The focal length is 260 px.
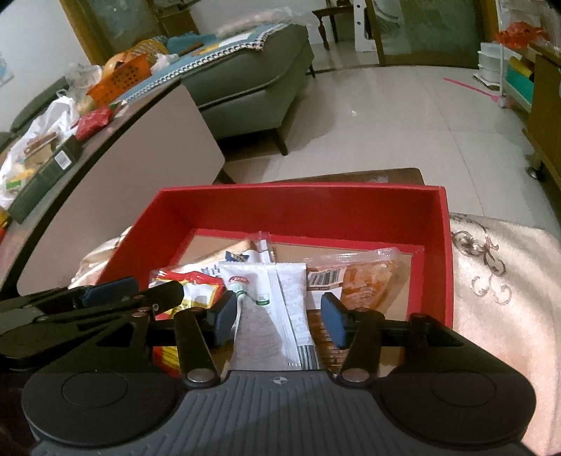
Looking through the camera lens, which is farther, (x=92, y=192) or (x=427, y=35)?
(x=427, y=35)

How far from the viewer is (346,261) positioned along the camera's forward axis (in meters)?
0.203

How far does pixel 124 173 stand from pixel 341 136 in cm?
69.8

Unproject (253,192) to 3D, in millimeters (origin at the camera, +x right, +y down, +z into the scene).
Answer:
(-23, -40, 224)

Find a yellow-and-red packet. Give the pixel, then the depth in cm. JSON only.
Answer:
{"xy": [189, 284], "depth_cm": 20.7}

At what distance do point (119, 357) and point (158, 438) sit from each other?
1.20 inches

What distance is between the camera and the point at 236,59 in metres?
0.566

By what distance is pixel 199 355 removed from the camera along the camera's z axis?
6.5 centimetres

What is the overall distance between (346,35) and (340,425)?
9.210 ft

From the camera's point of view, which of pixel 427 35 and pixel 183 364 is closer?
pixel 183 364

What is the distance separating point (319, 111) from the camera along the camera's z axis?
1019 millimetres

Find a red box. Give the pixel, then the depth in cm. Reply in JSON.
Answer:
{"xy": [298, 191], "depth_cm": 20.7}

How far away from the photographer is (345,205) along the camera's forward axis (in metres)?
0.200

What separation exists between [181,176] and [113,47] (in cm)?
217.0

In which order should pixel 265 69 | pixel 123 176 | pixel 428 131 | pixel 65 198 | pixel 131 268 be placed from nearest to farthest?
1. pixel 131 268
2. pixel 65 198
3. pixel 123 176
4. pixel 265 69
5. pixel 428 131

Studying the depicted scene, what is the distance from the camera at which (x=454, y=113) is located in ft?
2.475

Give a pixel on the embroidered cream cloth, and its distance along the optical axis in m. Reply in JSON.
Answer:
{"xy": [501, 281], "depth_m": 0.158}

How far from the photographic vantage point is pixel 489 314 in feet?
0.487

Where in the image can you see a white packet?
[274, 298]

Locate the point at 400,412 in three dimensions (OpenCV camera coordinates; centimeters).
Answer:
(2.4, 3.6, 4.0)

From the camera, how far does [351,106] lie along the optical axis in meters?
0.973
